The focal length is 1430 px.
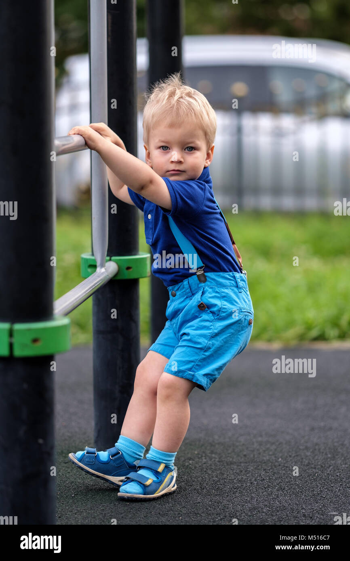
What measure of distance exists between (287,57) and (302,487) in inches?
498

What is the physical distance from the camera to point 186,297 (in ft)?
13.3

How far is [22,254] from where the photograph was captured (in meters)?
2.68

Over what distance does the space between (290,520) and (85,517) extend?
561 mm

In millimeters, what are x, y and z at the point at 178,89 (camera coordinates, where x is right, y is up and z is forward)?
(9, 537, 4031)

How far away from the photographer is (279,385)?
688 cm

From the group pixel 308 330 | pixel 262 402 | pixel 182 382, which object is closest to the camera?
pixel 182 382

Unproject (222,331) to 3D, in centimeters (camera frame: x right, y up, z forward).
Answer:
(13, -14, 397)

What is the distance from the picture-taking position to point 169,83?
437cm

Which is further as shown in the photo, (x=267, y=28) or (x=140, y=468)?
(x=267, y=28)

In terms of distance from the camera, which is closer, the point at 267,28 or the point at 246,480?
the point at 246,480

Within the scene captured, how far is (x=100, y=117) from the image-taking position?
4273 millimetres

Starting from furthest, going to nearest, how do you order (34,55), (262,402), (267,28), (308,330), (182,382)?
(267,28)
(308,330)
(262,402)
(182,382)
(34,55)

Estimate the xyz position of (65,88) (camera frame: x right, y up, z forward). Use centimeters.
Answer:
(-128, 226, 1684)

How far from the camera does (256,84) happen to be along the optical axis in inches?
656

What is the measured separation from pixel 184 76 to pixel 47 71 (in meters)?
3.75

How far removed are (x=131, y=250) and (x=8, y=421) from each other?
2.02 meters

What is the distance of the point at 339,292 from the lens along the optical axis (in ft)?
31.3

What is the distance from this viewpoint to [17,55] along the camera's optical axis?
8.52 ft

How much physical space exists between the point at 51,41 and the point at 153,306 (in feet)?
12.6

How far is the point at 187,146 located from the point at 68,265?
23.6ft

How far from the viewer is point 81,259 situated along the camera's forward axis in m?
4.55

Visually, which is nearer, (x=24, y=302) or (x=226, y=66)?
(x=24, y=302)
